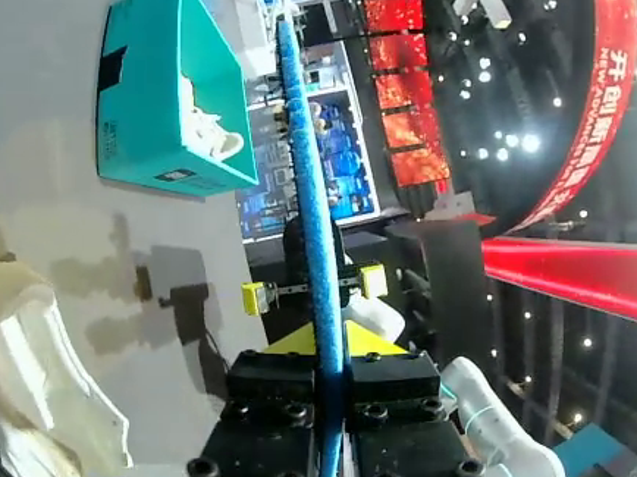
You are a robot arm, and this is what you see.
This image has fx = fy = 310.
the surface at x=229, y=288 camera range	0.8 m
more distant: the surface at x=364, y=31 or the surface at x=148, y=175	the surface at x=364, y=31
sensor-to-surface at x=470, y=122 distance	5.6 m
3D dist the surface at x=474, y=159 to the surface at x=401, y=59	2.8 m
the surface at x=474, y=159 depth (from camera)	5.8 m
